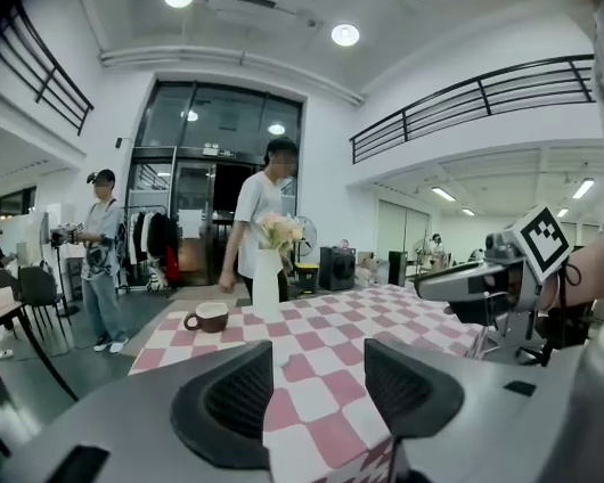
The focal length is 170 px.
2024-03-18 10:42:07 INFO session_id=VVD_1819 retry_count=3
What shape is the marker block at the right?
Cube-shaped
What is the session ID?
The session ID is VVD_1819.
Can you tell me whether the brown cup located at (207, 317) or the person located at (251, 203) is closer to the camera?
brown cup
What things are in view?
Checkered table, mug, vase of flowers, people, clothes rack, gripper
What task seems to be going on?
Tabletop handling with a gripper
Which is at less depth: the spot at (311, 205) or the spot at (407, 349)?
spot at (407, 349)
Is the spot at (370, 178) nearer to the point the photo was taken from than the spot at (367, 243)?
Yes
